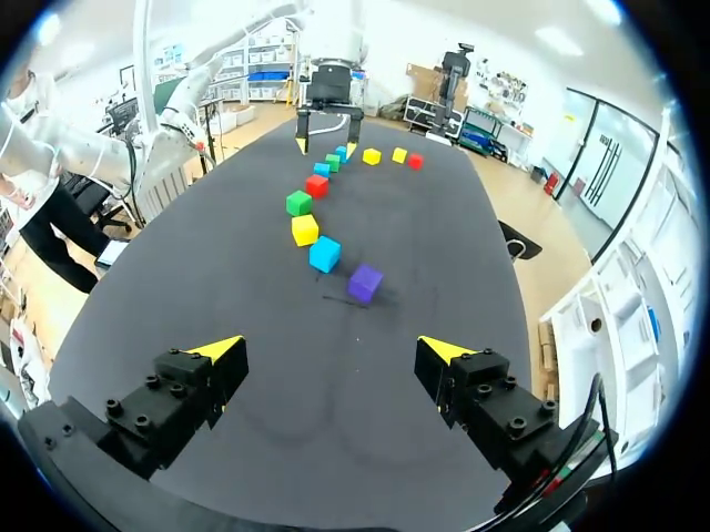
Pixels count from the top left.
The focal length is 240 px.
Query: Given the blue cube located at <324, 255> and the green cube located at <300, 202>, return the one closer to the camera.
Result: The blue cube.
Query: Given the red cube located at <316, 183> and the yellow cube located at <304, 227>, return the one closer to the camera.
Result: The yellow cube.
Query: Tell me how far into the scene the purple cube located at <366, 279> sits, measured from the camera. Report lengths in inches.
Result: Around 10.6 in.
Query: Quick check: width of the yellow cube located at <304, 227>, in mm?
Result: Around 37 mm.
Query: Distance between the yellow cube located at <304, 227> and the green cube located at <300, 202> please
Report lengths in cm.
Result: Around 6.5 cm.
